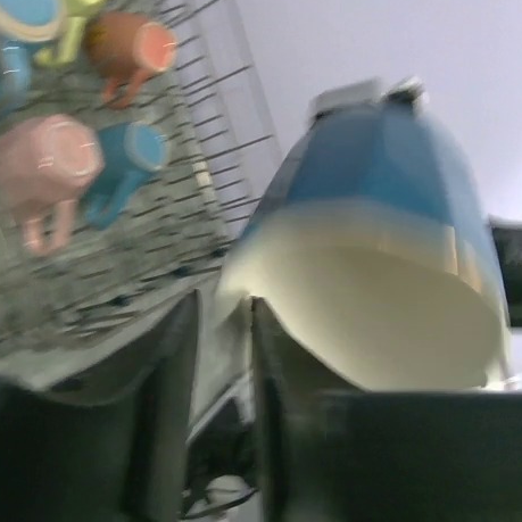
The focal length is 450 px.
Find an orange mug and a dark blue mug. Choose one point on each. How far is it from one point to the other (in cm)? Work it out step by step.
Orange mug: pixel (129, 49), depth ≈ 50.0 cm
Dark blue mug: pixel (134, 147), depth ≈ 46.7 cm
Gap in the image plane ≈ 12.0 cm
Depth gap = 50.0 - 46.7 = 3.3 cm
Distance = √(gap in the image plane² + depth gap²) = √(12.0² + 3.3²) = 12.4 cm
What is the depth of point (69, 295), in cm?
52.0
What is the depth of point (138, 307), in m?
0.607
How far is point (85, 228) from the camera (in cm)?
55.8
